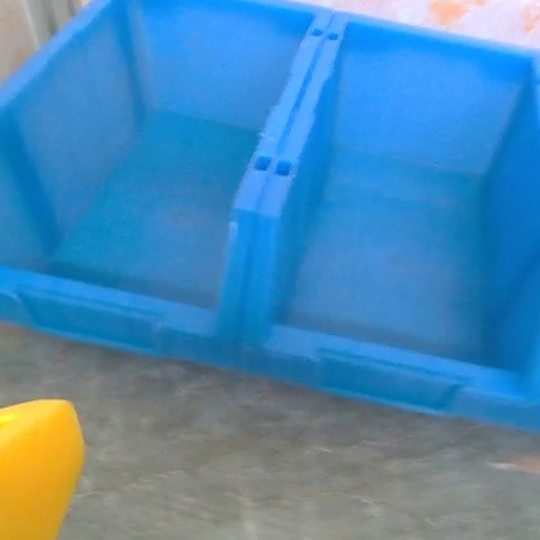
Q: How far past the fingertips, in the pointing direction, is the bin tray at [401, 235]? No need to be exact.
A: 29 cm
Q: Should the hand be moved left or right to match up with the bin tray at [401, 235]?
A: right
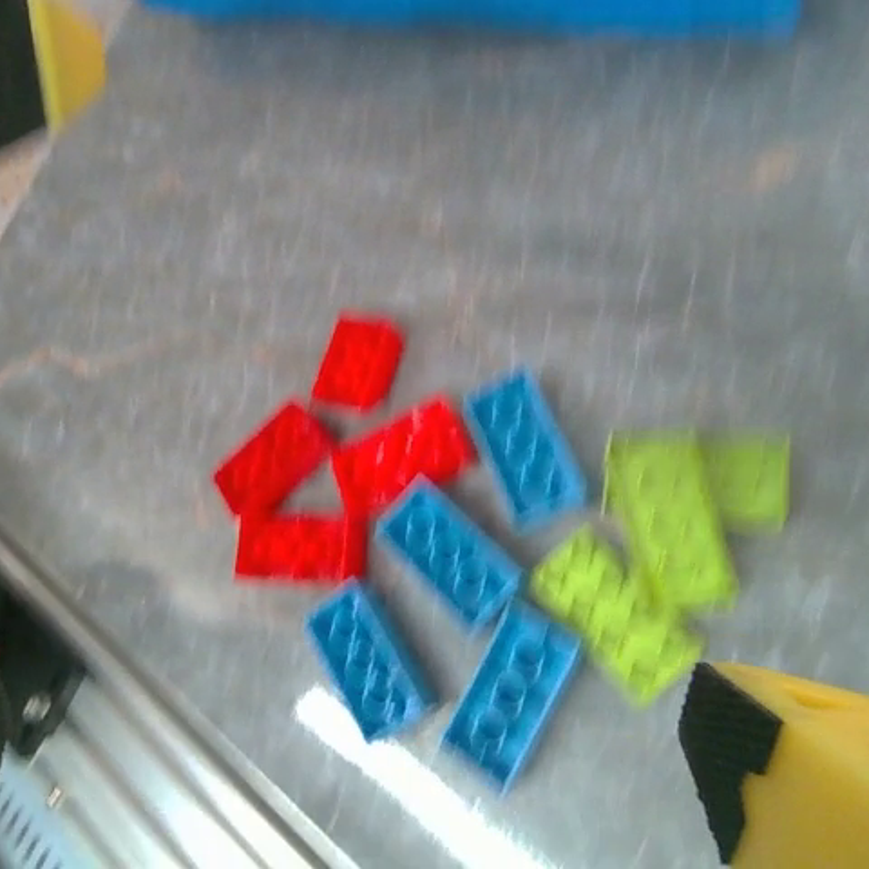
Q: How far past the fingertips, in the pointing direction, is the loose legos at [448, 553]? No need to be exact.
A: 19 cm
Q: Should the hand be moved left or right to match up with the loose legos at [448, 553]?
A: right
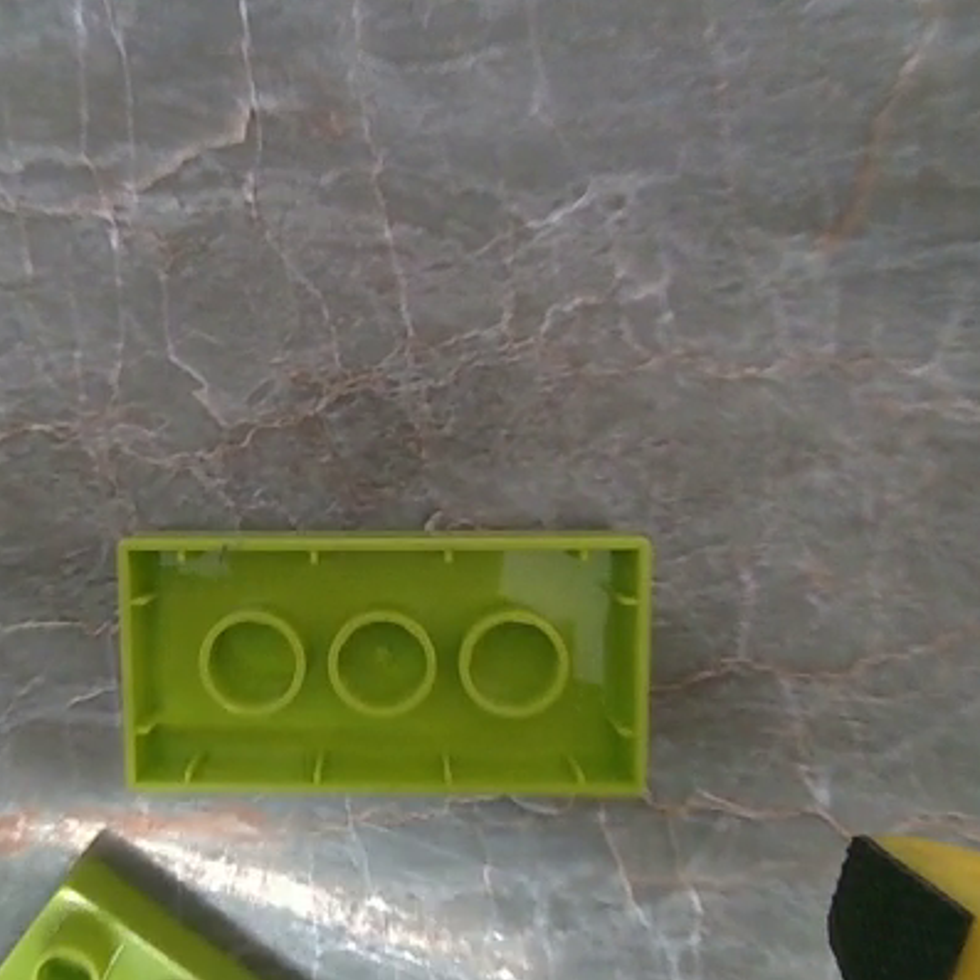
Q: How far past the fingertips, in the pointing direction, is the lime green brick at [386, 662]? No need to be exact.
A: 3 cm
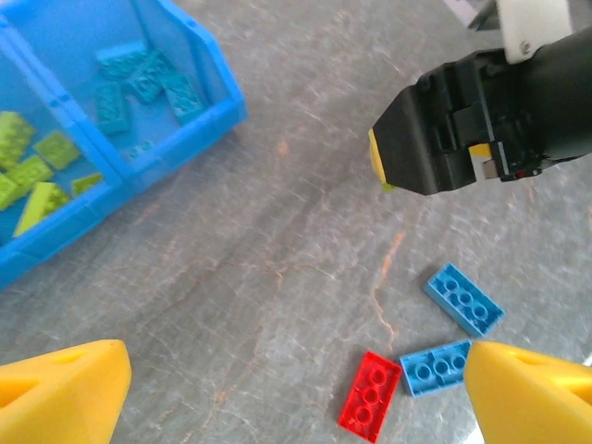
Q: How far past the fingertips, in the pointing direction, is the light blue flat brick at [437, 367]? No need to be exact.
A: 16 cm
